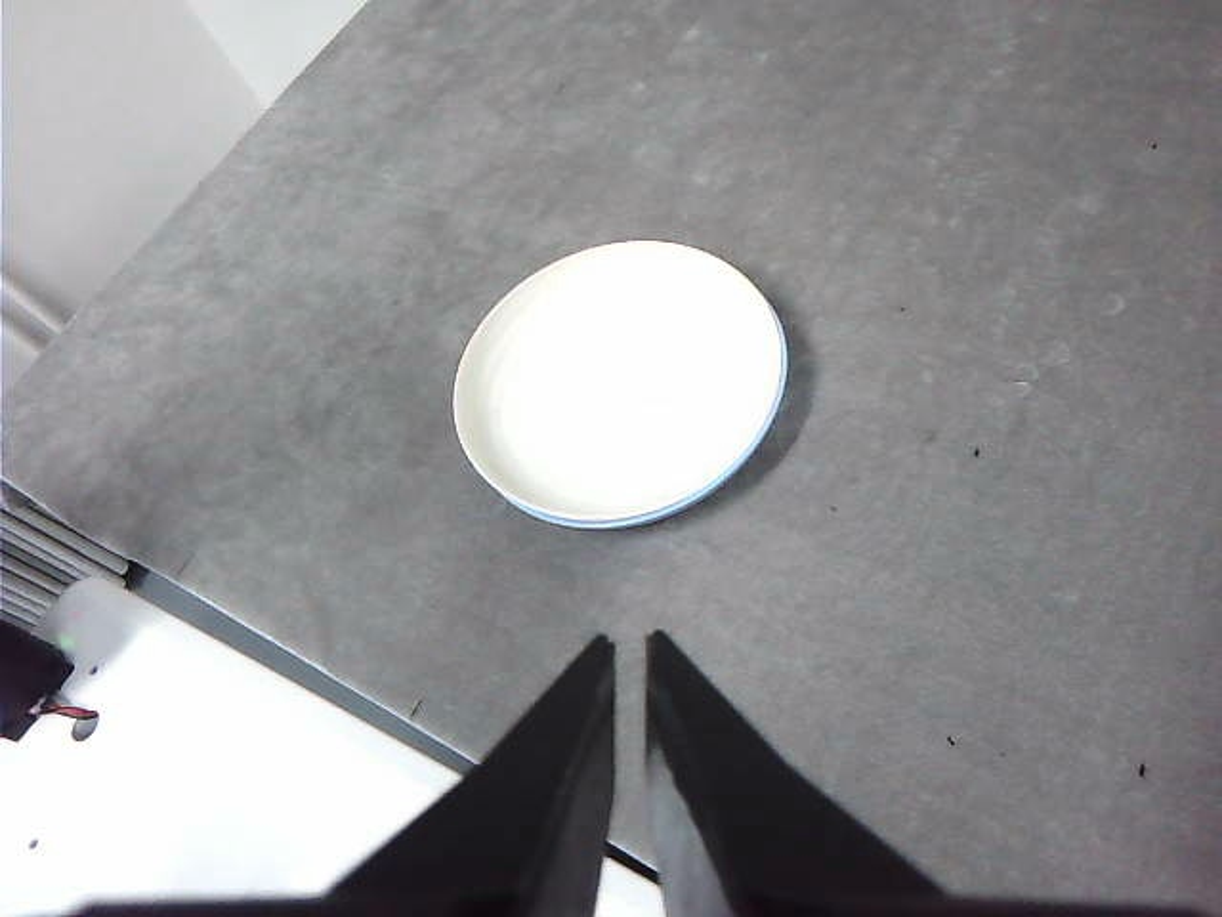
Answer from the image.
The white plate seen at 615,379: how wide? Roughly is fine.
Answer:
I'd put it at 20 cm.
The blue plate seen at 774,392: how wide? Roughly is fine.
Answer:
I'd put it at 20 cm.
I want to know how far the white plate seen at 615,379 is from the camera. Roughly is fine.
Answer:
54 cm.
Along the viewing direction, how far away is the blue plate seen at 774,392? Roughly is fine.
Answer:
Roughly 48 cm from the viewpoint.
